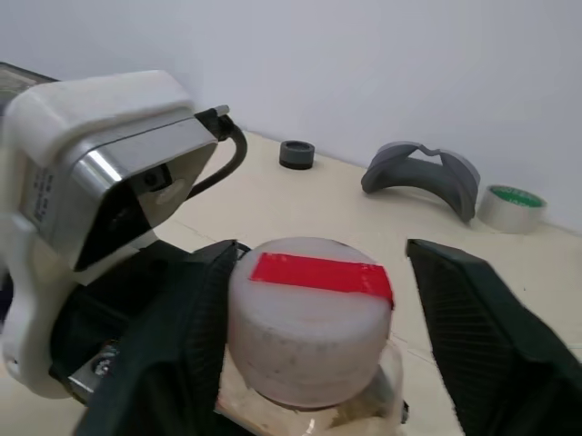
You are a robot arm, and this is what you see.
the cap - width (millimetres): 36
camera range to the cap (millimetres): 78
